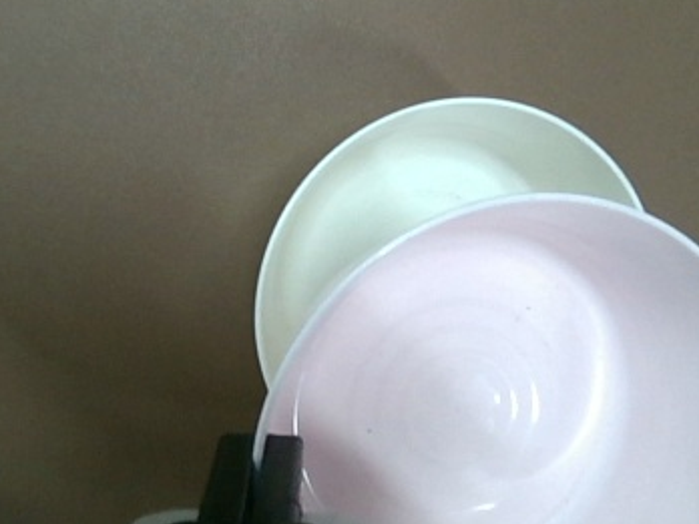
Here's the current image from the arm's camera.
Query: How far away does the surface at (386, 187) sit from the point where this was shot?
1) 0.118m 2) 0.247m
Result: 2
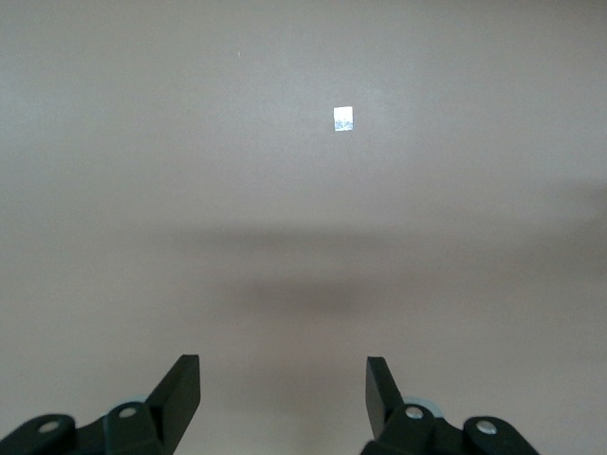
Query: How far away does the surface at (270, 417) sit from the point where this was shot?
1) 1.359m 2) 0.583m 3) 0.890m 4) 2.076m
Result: 2
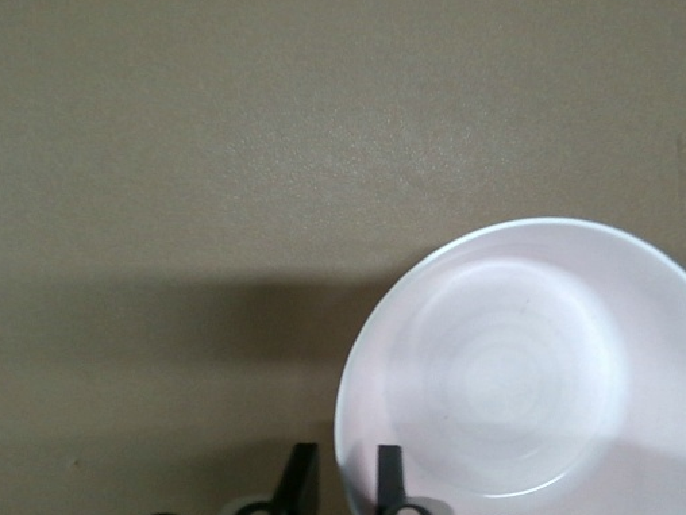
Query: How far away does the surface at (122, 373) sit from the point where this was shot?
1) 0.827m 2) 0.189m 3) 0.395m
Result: 2
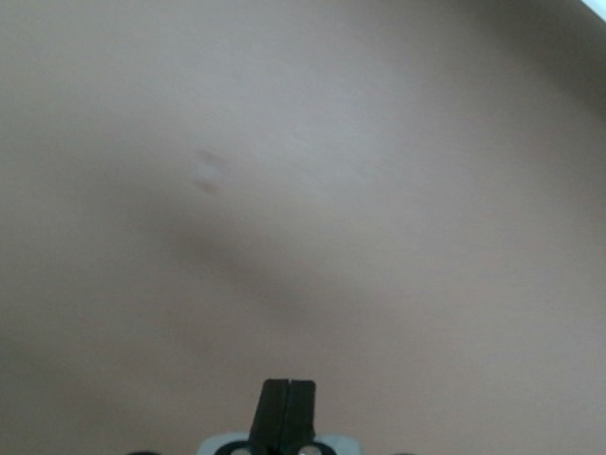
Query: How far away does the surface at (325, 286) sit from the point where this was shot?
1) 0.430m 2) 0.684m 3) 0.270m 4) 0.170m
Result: 1
